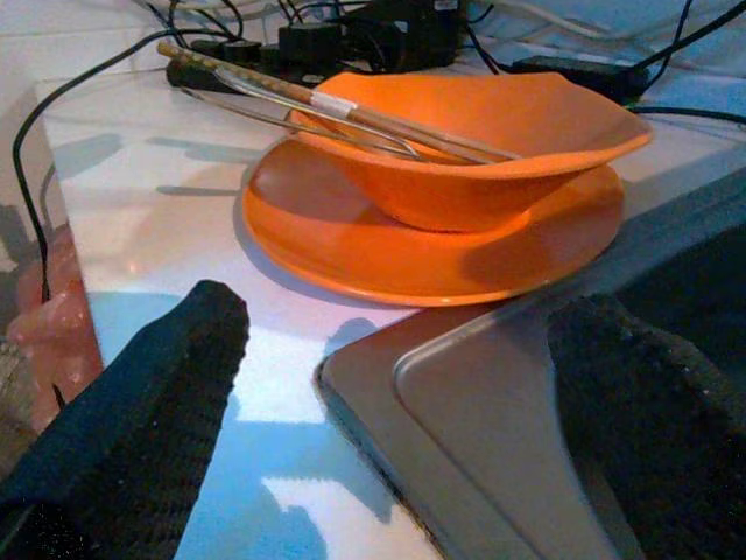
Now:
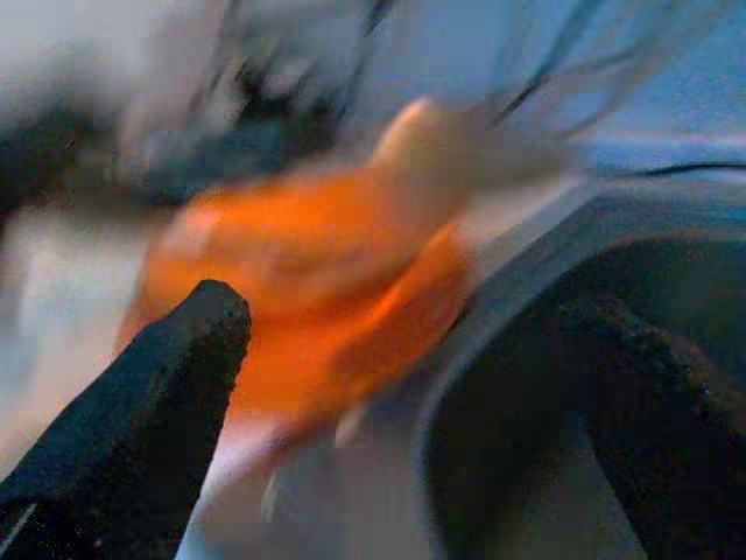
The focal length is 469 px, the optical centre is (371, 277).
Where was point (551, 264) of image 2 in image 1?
[704, 219]
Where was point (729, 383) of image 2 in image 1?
on the gripper
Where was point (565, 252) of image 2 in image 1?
[722, 210]
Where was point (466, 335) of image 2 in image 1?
[604, 270]
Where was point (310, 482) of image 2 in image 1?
[435, 373]
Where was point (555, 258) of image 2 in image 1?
[709, 214]
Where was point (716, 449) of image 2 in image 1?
on the gripper
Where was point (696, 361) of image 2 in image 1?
on the gripper
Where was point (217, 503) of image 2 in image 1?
[341, 370]
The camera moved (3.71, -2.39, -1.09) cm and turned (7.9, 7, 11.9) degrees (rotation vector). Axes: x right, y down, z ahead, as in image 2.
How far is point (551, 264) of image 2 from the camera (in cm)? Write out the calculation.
Match in image 1: (704, 219)
Lens distortion: small
Corrected for the turn = (704, 219) rotated by (-7.9, -7, -11.9) degrees = (610, 230)
Disparity in x = 610 - 551 = 59 px
Pixels from centre = 610 - 371 = 239 px
Depth = (focal length · move right - pixels from centre · move ahead) / disparity = (469 · 3.71 - 239 · (-1.09)) / 59 = (1739.99 - (-260.51)) / 59 = 2000.5 / 59 = 33.9 cm
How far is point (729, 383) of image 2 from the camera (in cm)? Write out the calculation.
Match in image 1: it moves with the camera, so can't triangulate
Estimated depth ≈ 6.6 cm
